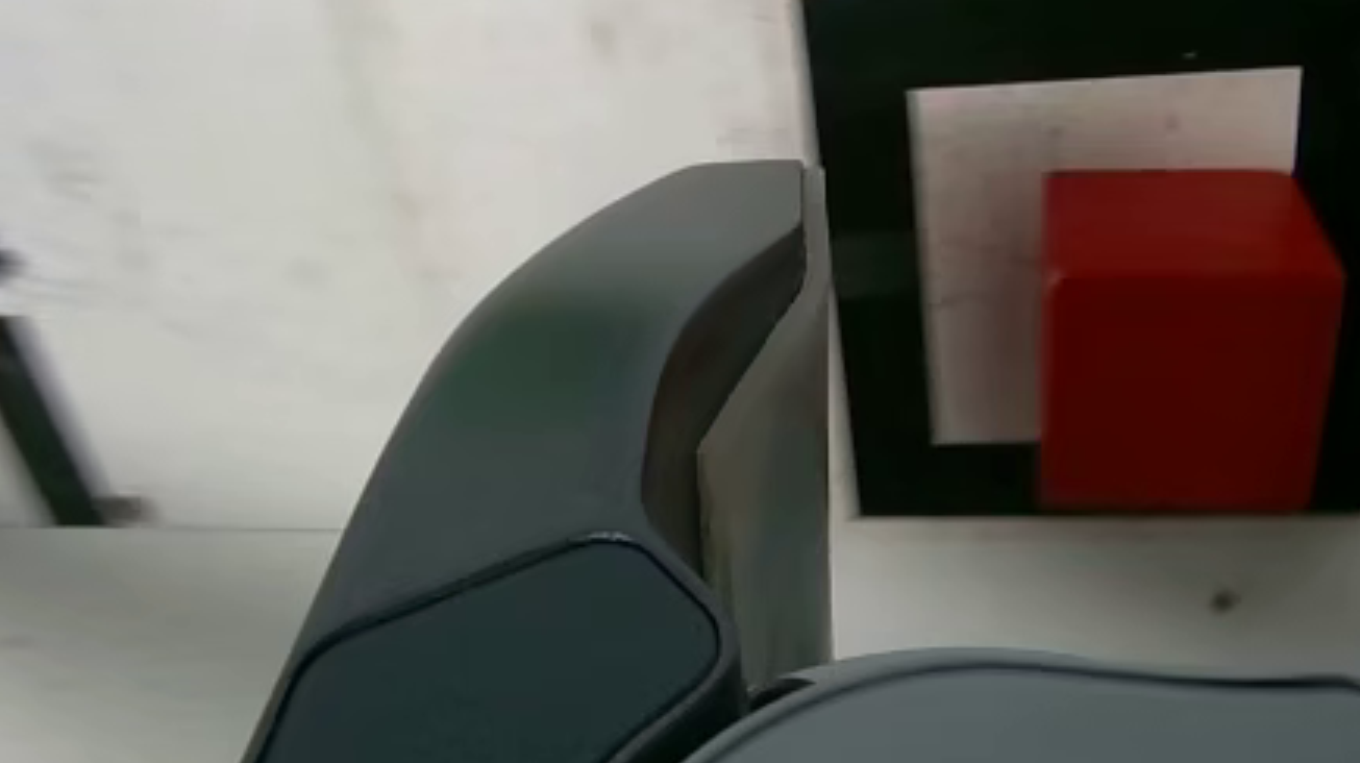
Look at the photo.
Width of the red cube at (1198, 282) greater than 0.8 inches? Answer yes or no.
yes
What is the distance between the camera and the red cube at (1198, 282) in inches?
6.7 inches
